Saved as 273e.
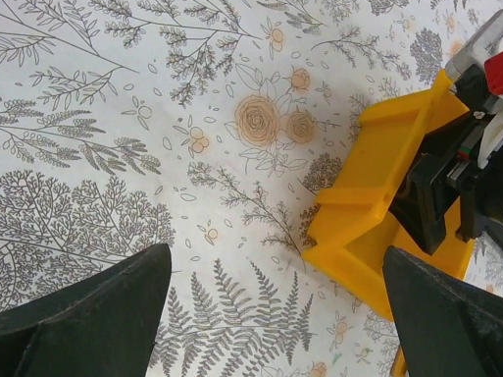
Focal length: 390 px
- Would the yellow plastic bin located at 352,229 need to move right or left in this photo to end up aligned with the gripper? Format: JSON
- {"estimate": "left"}
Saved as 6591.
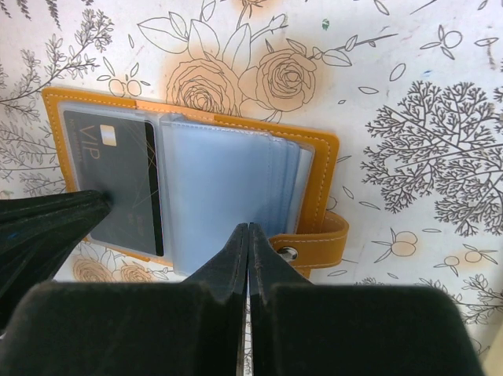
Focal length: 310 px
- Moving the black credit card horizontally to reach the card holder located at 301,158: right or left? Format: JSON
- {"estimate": "right"}
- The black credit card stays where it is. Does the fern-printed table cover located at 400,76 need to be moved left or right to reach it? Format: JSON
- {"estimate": "left"}
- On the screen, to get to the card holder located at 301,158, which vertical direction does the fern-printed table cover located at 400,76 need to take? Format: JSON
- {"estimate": "down"}
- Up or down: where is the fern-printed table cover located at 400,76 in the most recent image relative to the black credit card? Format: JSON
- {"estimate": "up"}
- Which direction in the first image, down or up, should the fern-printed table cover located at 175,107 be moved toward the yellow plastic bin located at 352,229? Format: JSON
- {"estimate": "down"}
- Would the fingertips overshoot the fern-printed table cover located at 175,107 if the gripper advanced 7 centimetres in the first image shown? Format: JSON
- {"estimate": false}
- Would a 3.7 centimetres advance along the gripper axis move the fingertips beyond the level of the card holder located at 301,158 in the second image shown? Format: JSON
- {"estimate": true}
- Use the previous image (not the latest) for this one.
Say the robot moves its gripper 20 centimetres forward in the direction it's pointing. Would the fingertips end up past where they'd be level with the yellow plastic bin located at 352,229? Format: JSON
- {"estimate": true}
